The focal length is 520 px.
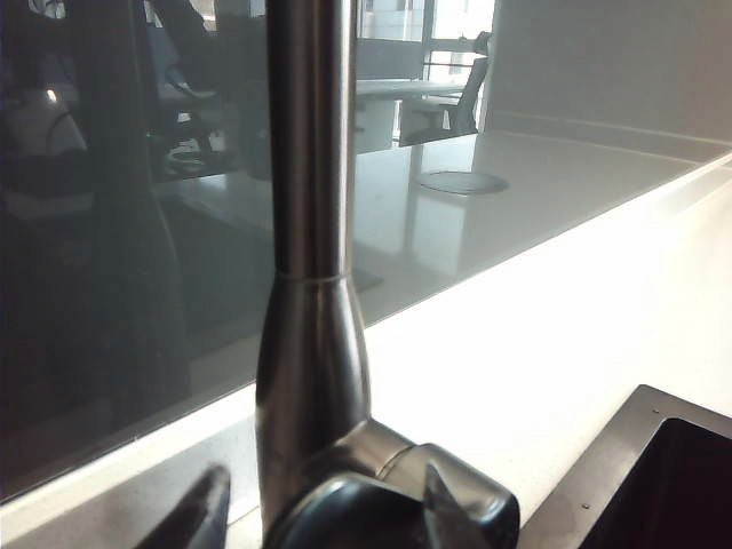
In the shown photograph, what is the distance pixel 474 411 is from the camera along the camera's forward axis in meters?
0.33

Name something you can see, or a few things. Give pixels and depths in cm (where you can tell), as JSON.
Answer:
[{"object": "pale speckled countertop", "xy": [526, 344], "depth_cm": 40.8}, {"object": "dark rectangular sink", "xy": [669, 482], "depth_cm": 32.7}, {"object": "short angled lever handle", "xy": [395, 503]}]

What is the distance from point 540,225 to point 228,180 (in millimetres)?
322

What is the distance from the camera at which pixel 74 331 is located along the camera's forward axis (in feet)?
0.63

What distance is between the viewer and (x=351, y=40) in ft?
0.46

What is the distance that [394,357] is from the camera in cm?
31.9

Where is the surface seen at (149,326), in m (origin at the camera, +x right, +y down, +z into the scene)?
(-0.092, 0.021, 0.212)

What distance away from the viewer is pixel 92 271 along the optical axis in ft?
0.62

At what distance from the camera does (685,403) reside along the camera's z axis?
343 millimetres

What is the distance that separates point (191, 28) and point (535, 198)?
0.32 metres

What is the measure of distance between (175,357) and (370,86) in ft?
0.52

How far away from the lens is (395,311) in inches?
13.18

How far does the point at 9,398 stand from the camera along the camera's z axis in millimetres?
181

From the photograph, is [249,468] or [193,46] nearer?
[193,46]

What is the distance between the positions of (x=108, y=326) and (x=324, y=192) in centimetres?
10.9

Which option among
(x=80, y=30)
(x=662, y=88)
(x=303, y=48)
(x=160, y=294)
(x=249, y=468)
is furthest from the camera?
(x=662, y=88)

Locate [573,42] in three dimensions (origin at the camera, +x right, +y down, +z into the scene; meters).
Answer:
(0.154, -0.182, 0.408)

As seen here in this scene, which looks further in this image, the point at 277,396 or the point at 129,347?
the point at 129,347
